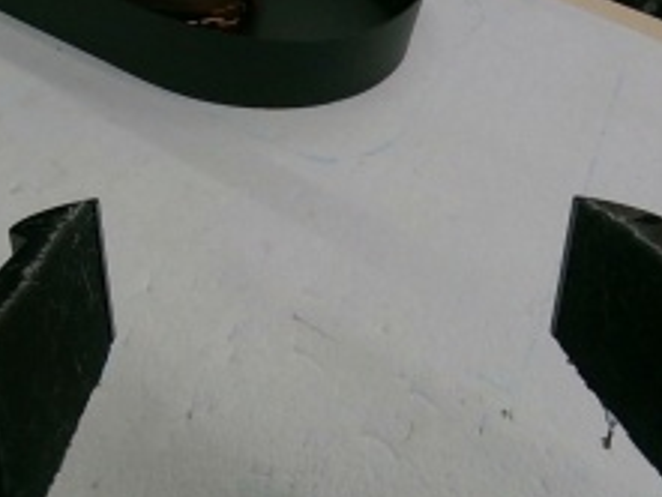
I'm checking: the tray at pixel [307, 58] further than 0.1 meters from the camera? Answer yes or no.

yes

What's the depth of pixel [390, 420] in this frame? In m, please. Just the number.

0.17

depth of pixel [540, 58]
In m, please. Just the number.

0.32

